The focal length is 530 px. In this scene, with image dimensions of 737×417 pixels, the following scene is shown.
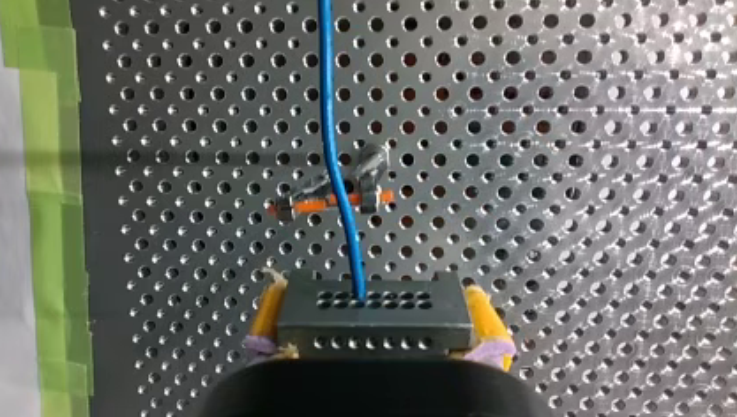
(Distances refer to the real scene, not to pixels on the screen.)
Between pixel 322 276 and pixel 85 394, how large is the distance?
0.661ft

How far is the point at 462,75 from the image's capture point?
321 mm

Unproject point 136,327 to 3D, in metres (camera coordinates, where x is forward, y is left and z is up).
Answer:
(0.369, 0.161, -0.083)

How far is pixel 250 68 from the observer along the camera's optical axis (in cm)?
32.7

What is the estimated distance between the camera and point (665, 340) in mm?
326

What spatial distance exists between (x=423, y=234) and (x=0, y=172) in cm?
28.9

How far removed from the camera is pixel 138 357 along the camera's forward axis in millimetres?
374

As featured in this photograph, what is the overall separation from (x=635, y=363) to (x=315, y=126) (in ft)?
0.817

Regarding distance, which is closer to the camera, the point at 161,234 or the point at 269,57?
the point at 269,57

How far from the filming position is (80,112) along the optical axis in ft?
1.136

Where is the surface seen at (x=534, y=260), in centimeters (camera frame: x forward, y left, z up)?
(33.0, -10.3, -3.2)

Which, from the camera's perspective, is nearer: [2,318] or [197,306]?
[197,306]

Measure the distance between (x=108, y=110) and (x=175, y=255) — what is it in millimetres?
102

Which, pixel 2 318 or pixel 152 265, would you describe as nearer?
pixel 152 265

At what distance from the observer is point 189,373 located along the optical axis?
0.371 m

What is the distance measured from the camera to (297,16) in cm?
31.9

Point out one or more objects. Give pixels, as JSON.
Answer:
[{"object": "connector", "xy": [375, 315]}]

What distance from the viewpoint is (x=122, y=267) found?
0.362m
